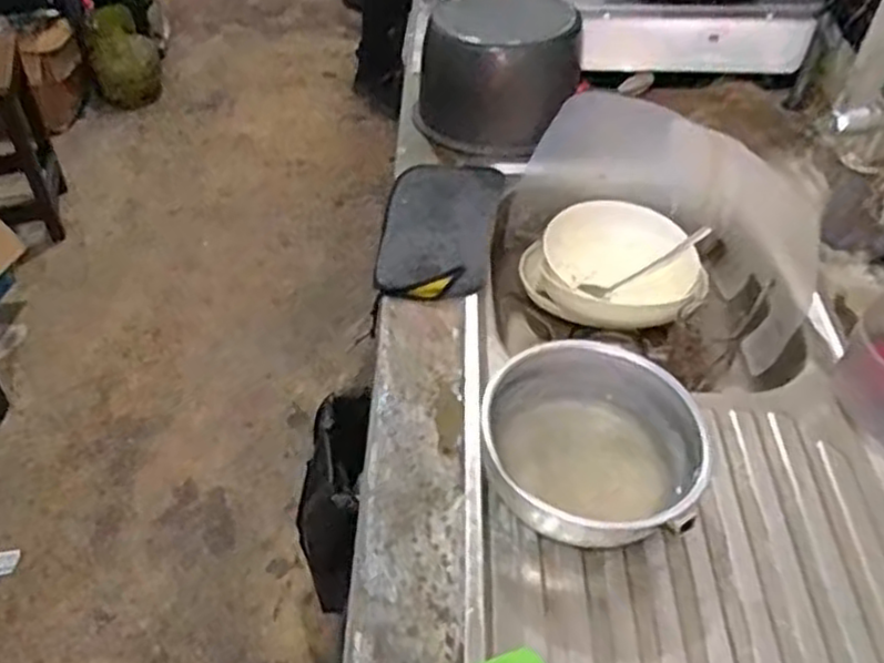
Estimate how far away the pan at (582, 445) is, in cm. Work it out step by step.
Endpoints: (481, 445), (711, 445)
Physical size: about 20.6 cm
Apparent size = 711 - 481 = 230 px
Focal length: about 780 px
Depth = focal length * physical size / apparent size = 780 * 20.6 / 230 = 69.9 cm
